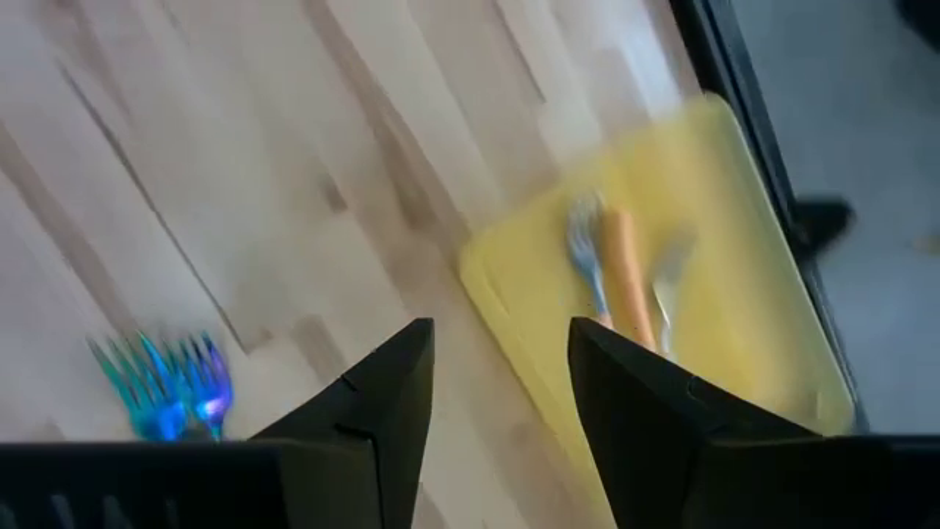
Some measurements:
the yellow tray @ <691, 296> forward distance from tips along the approach axis = 23.5 cm
L/R of the yellow tray @ <691, 296> w.r.t. gripper = right
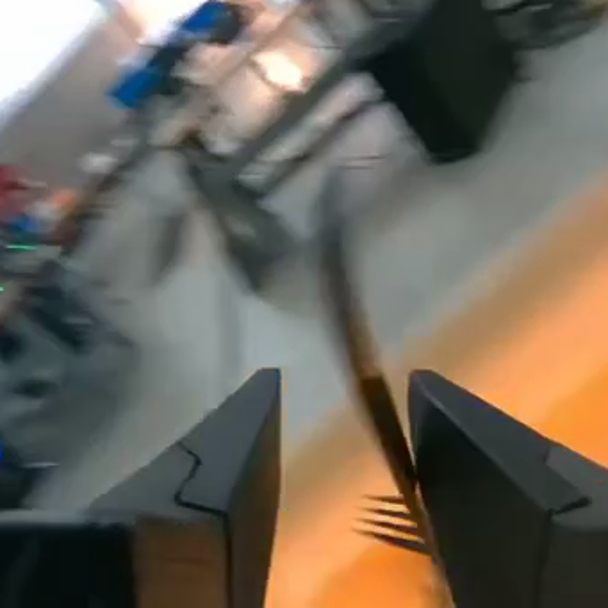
the tines @ <394, 528> forward distance from tips along the approach axis = 11.3 cm
L/R of the tines @ <394, 528> w.r.t. gripper = right
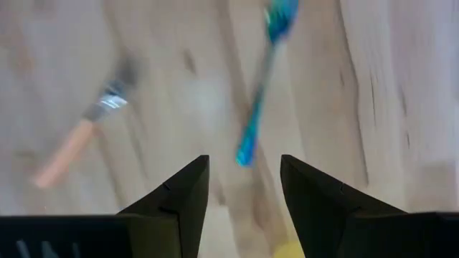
the slim shiny blue-teal fork @ <250, 132> forward distance from tips along the approach axis = 12.7 cm
